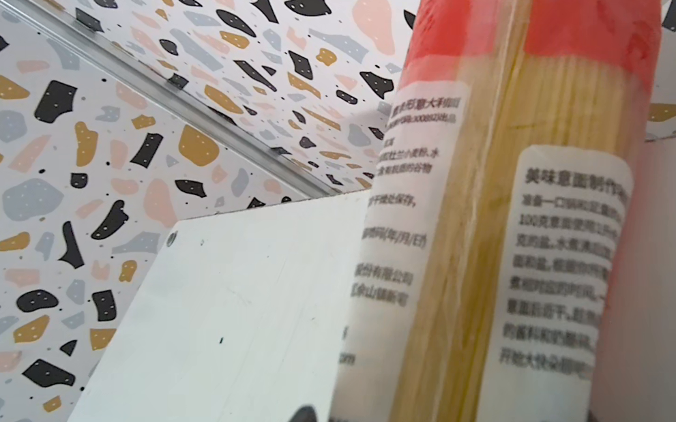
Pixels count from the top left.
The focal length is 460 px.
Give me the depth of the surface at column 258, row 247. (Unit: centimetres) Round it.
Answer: It's 29 cm away.
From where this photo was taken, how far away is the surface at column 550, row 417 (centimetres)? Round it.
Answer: It's about 8 cm away.
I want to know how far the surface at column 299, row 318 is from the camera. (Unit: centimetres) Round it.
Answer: About 22 cm from the camera.
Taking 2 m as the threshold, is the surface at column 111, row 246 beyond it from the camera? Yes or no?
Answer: no
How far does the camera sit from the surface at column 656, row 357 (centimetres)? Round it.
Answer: Around 9 cm.
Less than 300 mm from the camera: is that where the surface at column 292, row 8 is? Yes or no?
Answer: no
